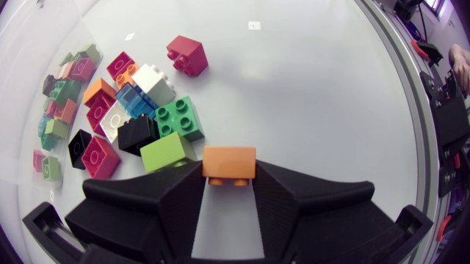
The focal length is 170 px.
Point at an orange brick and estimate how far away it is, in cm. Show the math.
Pixel: (230, 163)
Edges: (228, 178), (229, 146)
Size in the image = sqrt((229 - 228)^2 + (178 - 146)^2) = 32 px
True size: about 2.0 cm
Distance from the camera = focal length * true size / size in the image = 170 * 2.0 / 32 = 10.6 cm
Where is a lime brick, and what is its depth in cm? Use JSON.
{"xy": [167, 152], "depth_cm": 10.3}
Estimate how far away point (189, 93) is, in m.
0.15
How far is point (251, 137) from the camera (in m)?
0.13
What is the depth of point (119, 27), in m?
0.24
